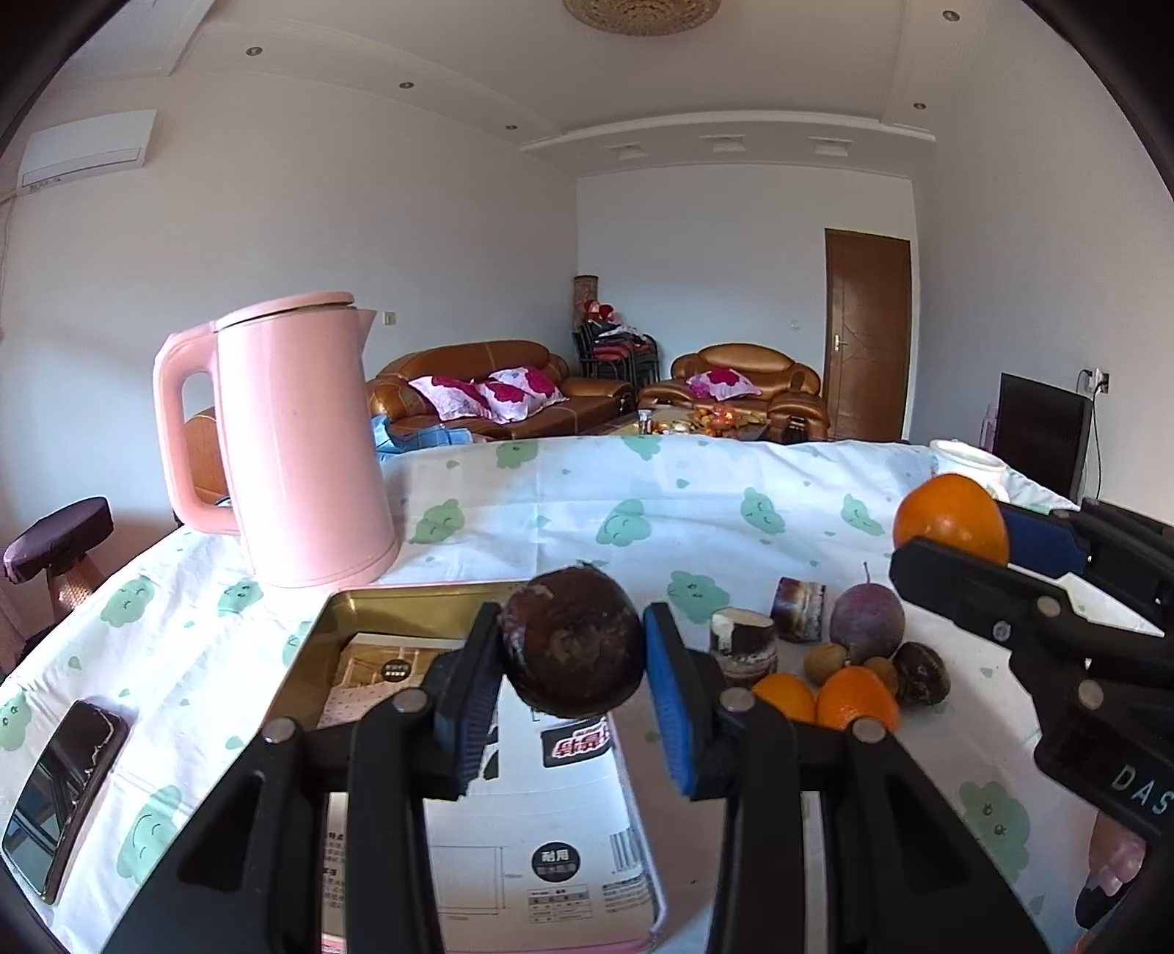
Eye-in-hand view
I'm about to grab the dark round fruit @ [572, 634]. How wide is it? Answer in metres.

0.035 metres

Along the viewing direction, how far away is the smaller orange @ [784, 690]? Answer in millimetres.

180 millimetres

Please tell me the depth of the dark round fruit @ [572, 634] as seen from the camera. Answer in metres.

0.101 metres

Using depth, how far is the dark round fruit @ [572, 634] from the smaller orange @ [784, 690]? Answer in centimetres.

13.8 centimetres

